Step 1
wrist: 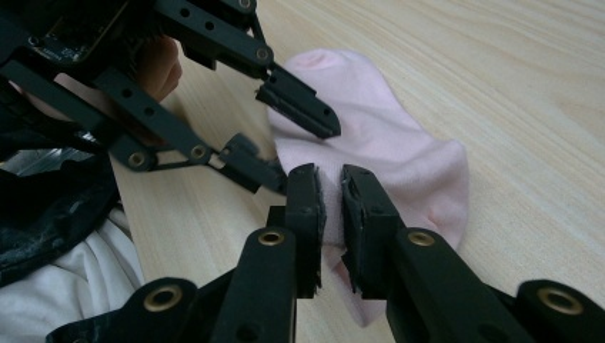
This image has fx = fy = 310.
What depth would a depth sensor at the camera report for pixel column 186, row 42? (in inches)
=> 5.4 inches
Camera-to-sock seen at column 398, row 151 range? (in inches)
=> 5.0 inches
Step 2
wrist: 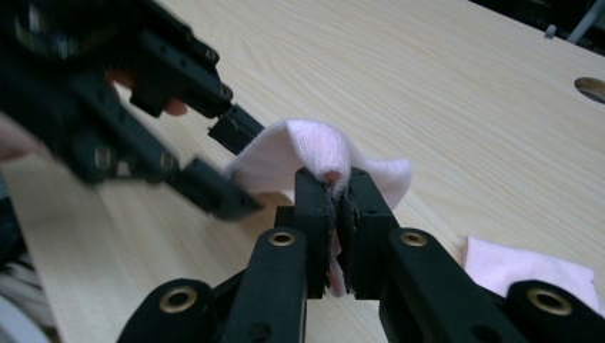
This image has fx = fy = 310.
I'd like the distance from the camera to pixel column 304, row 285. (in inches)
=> 2.3 inches
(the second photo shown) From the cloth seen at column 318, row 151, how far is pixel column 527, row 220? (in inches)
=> 8.6 inches
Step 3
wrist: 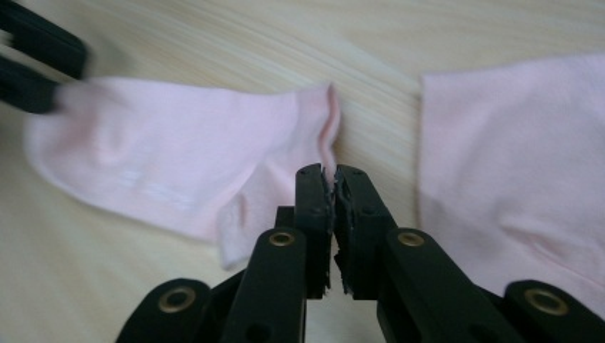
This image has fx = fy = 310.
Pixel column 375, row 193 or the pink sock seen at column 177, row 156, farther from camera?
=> the pink sock seen at column 177, row 156
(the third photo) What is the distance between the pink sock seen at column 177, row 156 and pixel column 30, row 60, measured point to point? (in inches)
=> 6.4 inches
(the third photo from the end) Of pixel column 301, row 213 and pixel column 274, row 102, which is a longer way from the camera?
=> pixel column 274, row 102
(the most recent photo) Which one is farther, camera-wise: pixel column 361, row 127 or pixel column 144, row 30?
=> pixel column 144, row 30
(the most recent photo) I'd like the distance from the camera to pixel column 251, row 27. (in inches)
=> 7.3 inches
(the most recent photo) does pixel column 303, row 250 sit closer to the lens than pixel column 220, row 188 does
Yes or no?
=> yes
